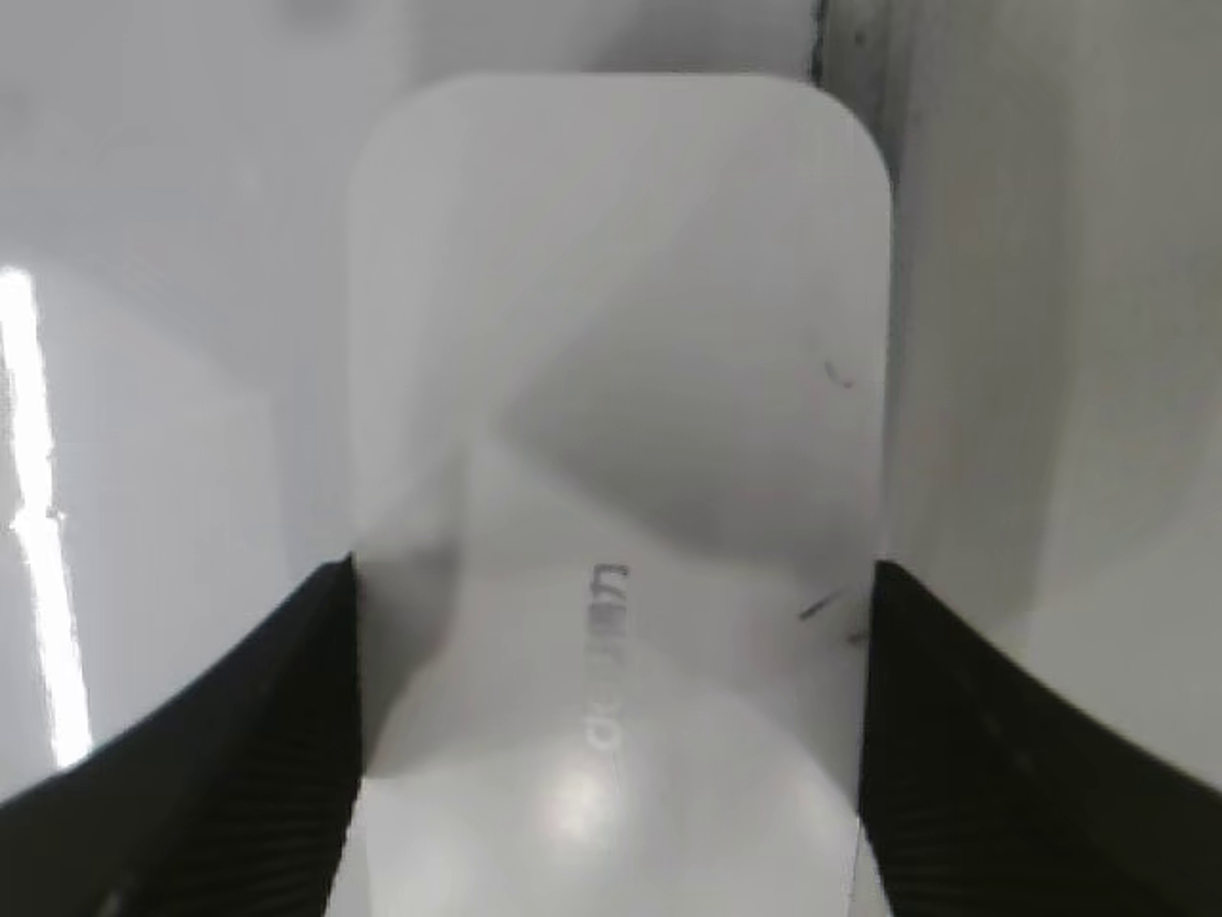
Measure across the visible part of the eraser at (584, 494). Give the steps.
True size ≈ 6.0 cm
Edges: (354, 494), (879, 494)
Size in pixels = 879 - 354 = 525 px
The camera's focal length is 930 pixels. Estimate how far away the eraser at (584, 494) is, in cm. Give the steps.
Distance from the camera = focal length × true size / size in pixels = 930 × 6.0 / 525 = 10.6 cm
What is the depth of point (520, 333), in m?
0.105
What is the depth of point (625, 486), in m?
0.107
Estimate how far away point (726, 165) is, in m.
0.101
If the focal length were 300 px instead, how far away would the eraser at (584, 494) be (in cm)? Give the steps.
Distance from the camera = focal length × true size / size in pixels = 300 × 6.0 / 525 = 3.4 cm
